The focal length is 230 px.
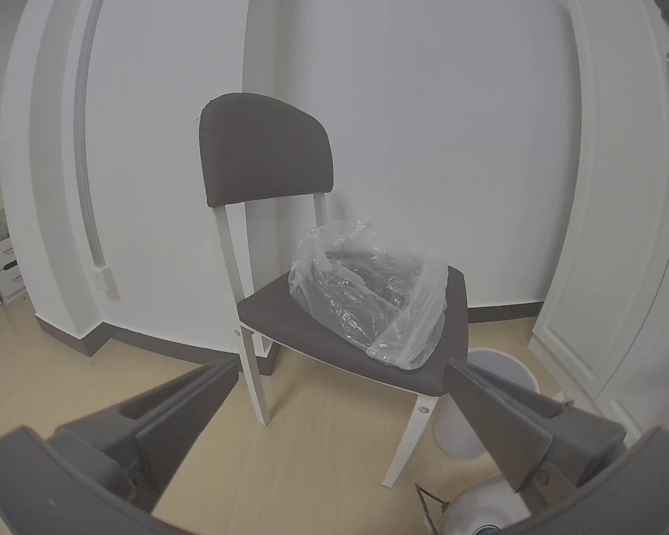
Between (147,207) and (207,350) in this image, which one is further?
(207,350)

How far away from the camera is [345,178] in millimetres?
756

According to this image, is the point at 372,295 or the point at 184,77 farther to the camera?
the point at 184,77

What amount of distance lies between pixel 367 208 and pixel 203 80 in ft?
2.068

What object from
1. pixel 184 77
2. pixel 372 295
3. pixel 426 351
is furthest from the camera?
pixel 184 77

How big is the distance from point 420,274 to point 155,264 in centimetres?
75.8

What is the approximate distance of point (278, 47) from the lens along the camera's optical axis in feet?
1.845

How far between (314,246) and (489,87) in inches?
33.92

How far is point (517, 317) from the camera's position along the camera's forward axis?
97.5 centimetres

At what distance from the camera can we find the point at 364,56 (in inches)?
22.61

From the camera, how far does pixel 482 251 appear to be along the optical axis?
2.767 ft

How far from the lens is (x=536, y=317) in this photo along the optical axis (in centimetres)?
96.6

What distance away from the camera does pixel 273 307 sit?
14.65 inches

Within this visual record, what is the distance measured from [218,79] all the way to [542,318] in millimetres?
1324

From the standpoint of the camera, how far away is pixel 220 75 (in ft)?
1.289

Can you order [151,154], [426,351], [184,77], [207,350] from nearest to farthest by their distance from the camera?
[426,351]
[184,77]
[151,154]
[207,350]

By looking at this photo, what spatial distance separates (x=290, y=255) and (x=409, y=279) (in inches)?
23.09

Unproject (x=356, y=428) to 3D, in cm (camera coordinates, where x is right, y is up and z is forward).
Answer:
(5.8, -45.8, 58.2)

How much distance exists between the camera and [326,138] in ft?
1.798

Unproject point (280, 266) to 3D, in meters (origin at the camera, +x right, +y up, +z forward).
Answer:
(-0.208, 0.004, 0.877)

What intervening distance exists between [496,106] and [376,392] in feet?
3.584

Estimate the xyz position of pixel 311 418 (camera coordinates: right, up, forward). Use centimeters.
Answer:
(-6.8, -44.4, 60.9)

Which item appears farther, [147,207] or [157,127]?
[147,207]
